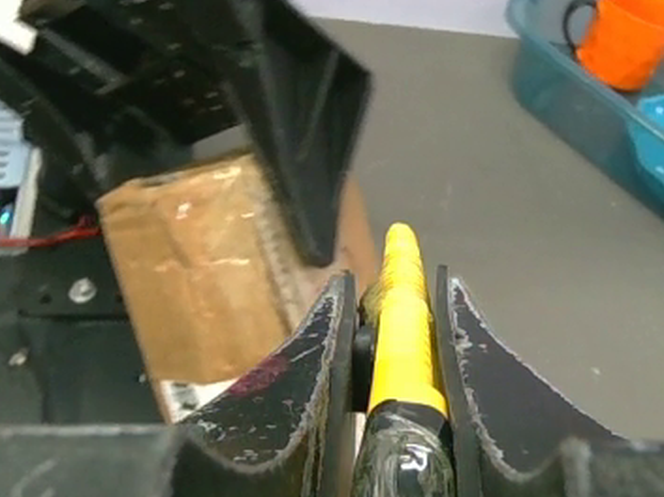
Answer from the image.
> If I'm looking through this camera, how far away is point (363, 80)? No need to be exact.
11 inches from the camera.
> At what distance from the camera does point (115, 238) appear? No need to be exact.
11 inches from the camera.
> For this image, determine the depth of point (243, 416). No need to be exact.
That's 3 inches.
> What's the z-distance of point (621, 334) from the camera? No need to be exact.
About 21 inches.
